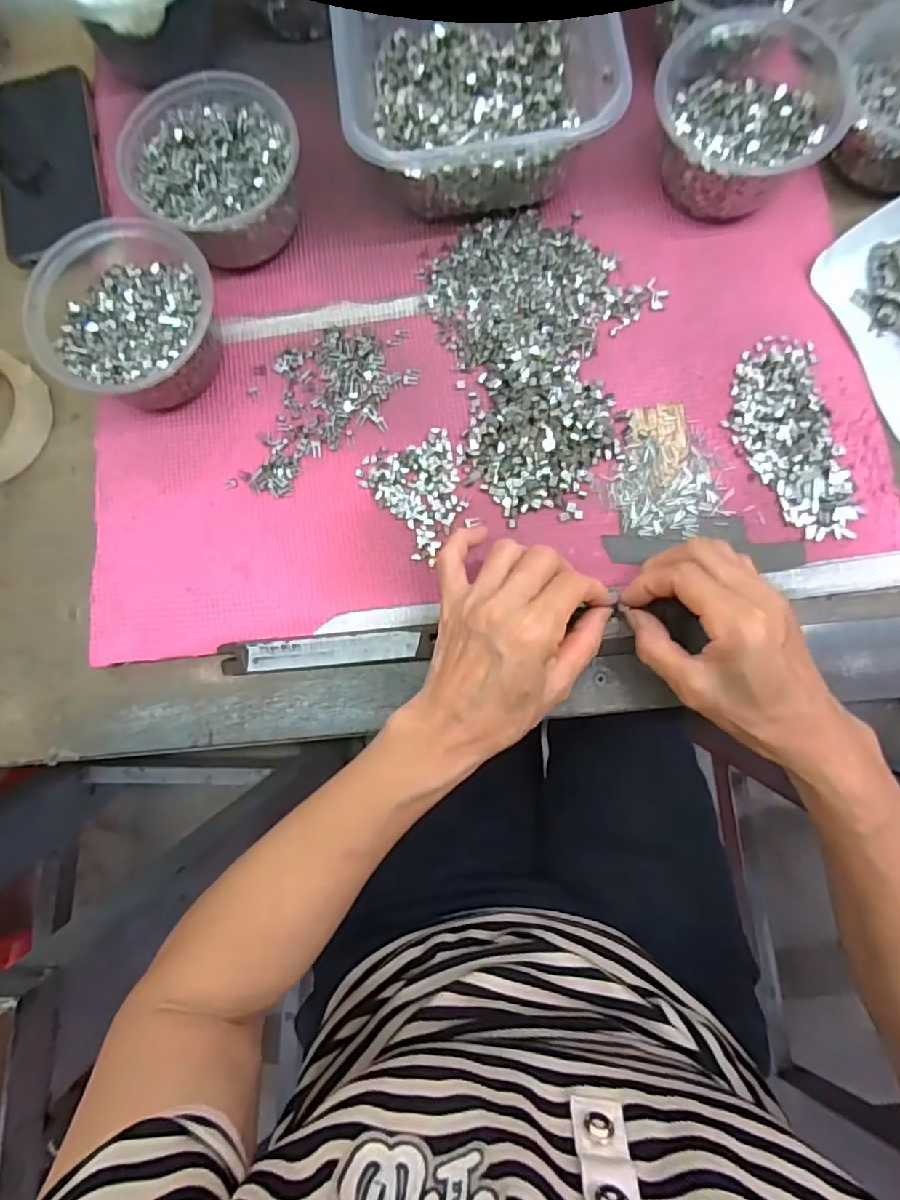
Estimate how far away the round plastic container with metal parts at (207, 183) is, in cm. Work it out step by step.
Opposite edges: (220, 71), (220, 269)
Physical size ≈ 13.7 cm
Size in the image = 269 − 71 = 198 px
Focal length ≈ 580 px
Depth = focal length × physical size / size in the image = 580 × 13.7 / 198 = 40.1 cm
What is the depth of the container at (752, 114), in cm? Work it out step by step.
Opposite edges: (733, 9), (733, 221)
Physical size ≈ 14.1 cm
Size in the image = 221 − 9 = 212 px
Depth = focal length × physical size / size in the image = 580 × 14.1 / 212 = 38.6 cm
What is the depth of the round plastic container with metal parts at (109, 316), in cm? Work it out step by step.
Opposite edges: (22, 319), (218, 321)
Physical size ≈ 13.0 cm
Size in the image = √((218 − 22)² + (321 − 319)²) = 196 px
Depth = focal length × physical size / size in the image = 580 × 13.0 / 196 = 38.5 cm
